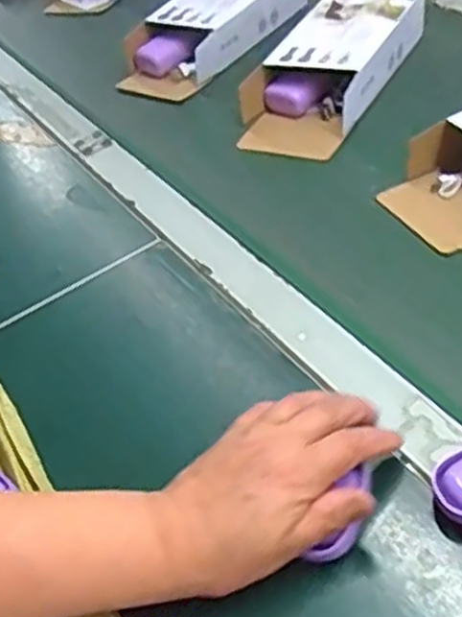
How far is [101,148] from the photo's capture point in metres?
0.725

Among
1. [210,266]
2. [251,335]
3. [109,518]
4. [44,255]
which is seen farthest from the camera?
[44,255]

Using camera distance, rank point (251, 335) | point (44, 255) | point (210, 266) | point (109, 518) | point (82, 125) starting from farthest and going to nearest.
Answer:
1. point (82, 125)
2. point (44, 255)
3. point (210, 266)
4. point (251, 335)
5. point (109, 518)

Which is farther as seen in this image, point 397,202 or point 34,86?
point 34,86

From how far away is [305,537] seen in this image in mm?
377

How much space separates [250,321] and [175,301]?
63 mm

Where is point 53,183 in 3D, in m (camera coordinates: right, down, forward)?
(-0.165, -0.116, 0.704)

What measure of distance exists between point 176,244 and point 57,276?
0.100 m

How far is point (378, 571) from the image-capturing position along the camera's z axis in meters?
0.387

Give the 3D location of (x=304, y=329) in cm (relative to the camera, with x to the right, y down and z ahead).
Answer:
(5.0, 1.4, 51.9)

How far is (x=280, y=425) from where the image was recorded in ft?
1.346

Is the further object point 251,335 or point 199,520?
point 251,335

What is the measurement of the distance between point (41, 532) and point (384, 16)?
0.582m

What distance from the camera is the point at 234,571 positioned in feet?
1.225

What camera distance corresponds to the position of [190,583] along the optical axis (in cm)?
37.0

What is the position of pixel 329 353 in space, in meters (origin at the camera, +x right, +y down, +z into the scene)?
(0.065, 0.030, 0.503)

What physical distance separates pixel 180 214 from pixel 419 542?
1.129 feet

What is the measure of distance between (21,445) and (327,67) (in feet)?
1.384

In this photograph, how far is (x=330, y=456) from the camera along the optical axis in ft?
1.298

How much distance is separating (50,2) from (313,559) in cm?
88.9

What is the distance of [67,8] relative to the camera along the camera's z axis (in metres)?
1.013

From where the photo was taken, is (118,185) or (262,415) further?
(118,185)

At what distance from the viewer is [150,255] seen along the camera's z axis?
0.607m
